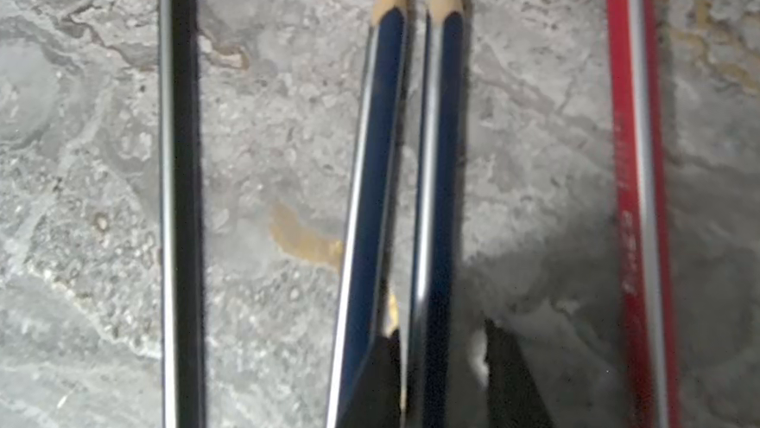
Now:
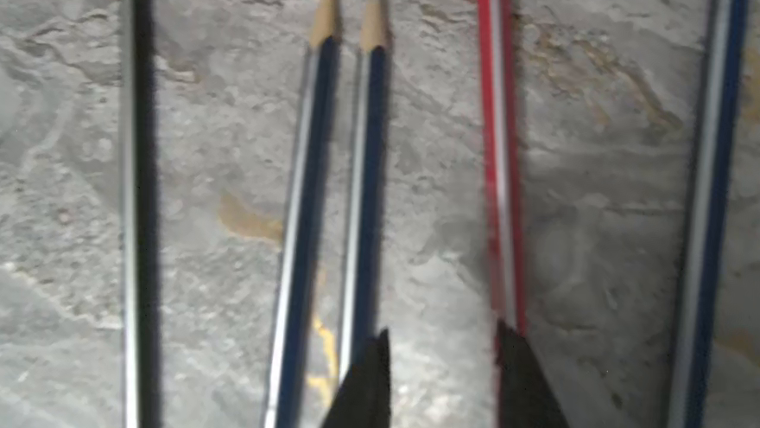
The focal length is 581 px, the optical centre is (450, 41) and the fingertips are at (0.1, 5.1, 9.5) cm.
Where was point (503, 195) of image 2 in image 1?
[643, 224]
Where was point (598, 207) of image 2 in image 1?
out of view
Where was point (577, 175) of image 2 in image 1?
[754, 205]
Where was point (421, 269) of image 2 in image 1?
[526, 320]
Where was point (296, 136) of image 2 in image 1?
[357, 134]
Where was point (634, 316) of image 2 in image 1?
out of view
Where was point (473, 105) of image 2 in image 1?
[597, 101]
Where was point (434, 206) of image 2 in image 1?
[543, 236]
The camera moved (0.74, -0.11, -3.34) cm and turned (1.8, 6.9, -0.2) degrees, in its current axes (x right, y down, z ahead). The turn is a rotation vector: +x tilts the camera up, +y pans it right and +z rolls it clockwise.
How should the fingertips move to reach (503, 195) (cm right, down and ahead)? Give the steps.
In image 1: (643, 224)
Lens distortion: small
Corrected for the turn = (643, 224) rotated by (-1.8, -6.9, 0.2) degrees = (569, 239)
Disparity in x = 569 - 503 = 66 px
Pixels from centre = 569 - 450 = 119 px
Depth = (focal length × move right - pixels from centre × move ahead) / disparity = (581 × 0.74 - 119 × (-3.34)) / 66 = (429.94 - (-397.46)) / 66 = 827.4 / 66 = 12.5 cm
Right of the camera ≈ 1.1 cm
Down from the camera ≈ 3.1 cm
From the fingertips = (right, down, depth) - fingertips = (1.1, 3.1, 12.5) - (0.1, 5.1, 9.5) = (1.0, -2.0, 3.0) cm
Between the fingers? no
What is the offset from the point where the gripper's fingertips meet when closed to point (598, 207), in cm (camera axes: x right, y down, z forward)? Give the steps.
In image 1: out of view, so can't triangulate
Depth by eye ≈ 12.1 cm
Right of the camera ≈ 3.1 cm
Down from the camera ≈ 3.2 cm
From the fingertips = (right, down, depth) - fingertips = (3.1, 3.2, 12.1) - (0.1, 5.1, 9.5) = (3.0, -1.9, 2.6) cm
Between the fingers? no
